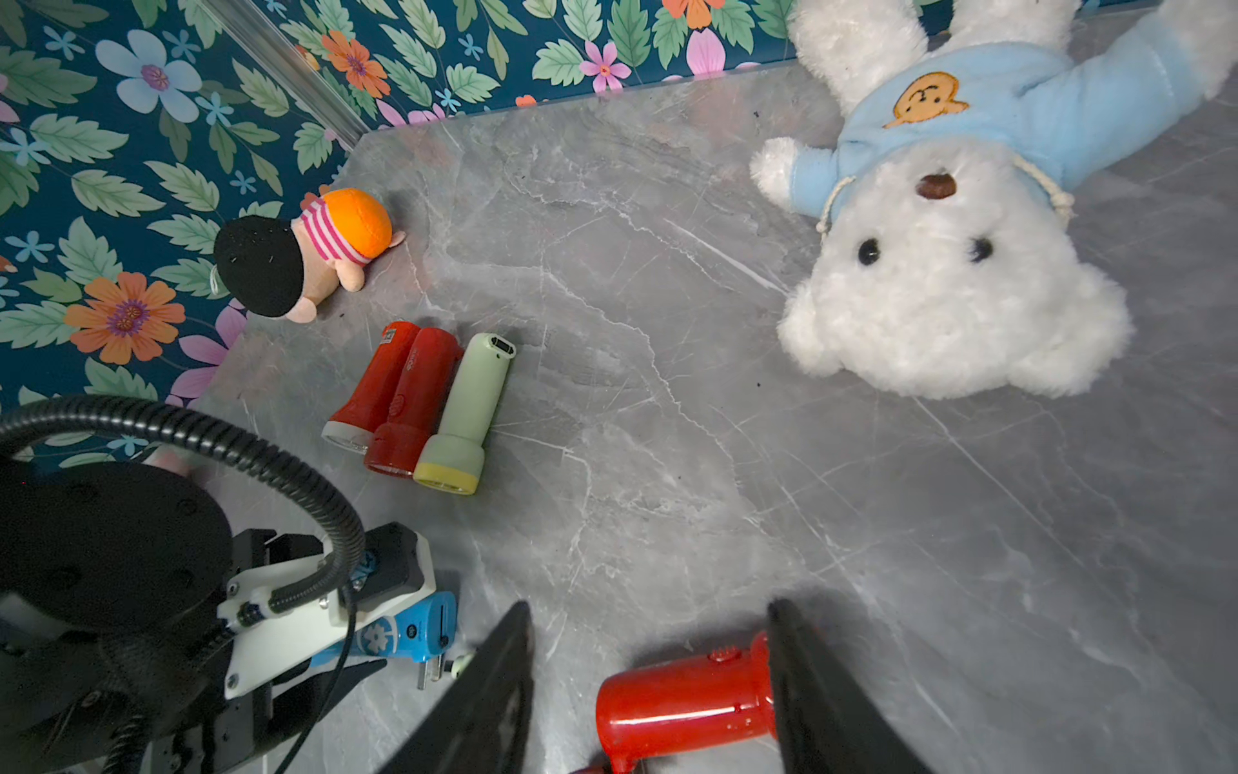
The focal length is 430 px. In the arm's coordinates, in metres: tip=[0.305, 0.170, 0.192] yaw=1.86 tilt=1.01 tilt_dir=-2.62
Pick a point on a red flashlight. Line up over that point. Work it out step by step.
Red flashlight: pixel (683, 704)
Spot straight below the gripper: (752, 631)
Gap right in the image ~ -0.033 m
Gap up in the image ~ -0.030 m
Image right, in the arm's axes = (cos(yaw), sin(yaw)) = (cos(1.86), sin(1.86)) = (-0.285, 0.958)
Image up, in the arm's axes = (-sin(yaw), cos(yaw)) = (-0.958, -0.285)
Move = gap right * image right + gap up * image up = -0.033 * (-0.285, 0.958) + (-0.030) * (-0.958, -0.285) = (0.038, -0.023) m
Goal = tip + move = (0.305, 0.170) + (0.038, -0.023) = (0.343, 0.147) m
Length of the move = sqrt(0.038**2 + (-0.023)**2) = 0.044 m
Already lined up (within 0.02 m)? 0.044 >= 0.02, so no
